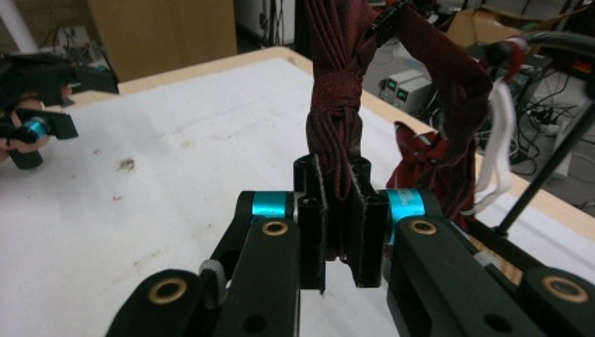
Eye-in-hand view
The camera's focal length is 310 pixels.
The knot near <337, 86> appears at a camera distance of 9.7 cm.
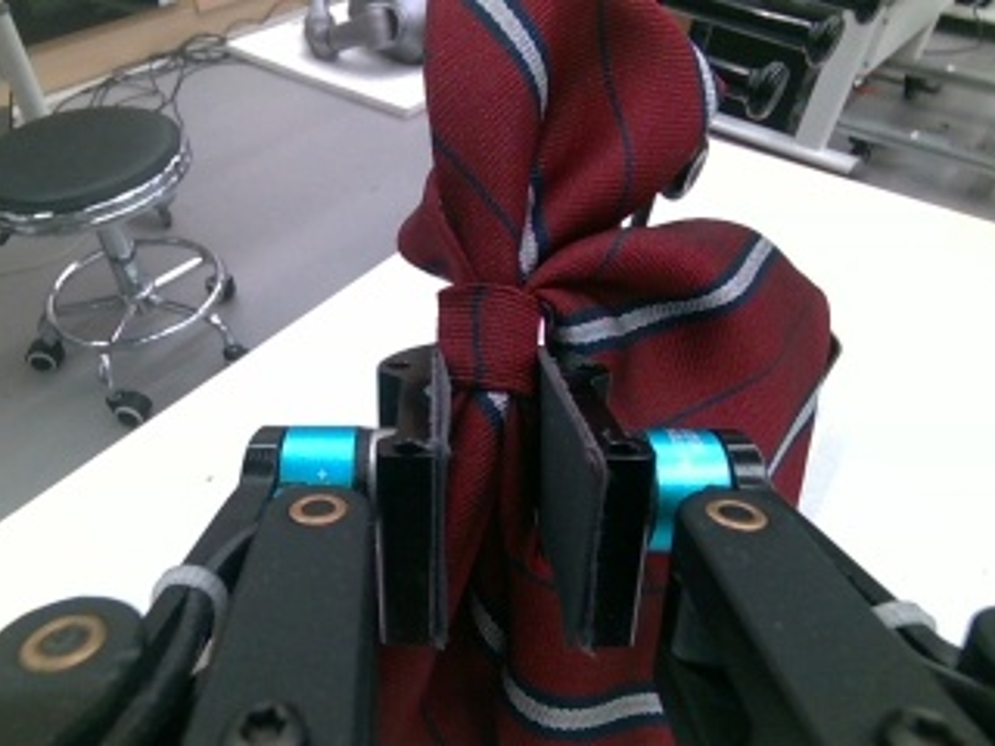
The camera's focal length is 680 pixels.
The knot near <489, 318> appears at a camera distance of 9.6 cm.
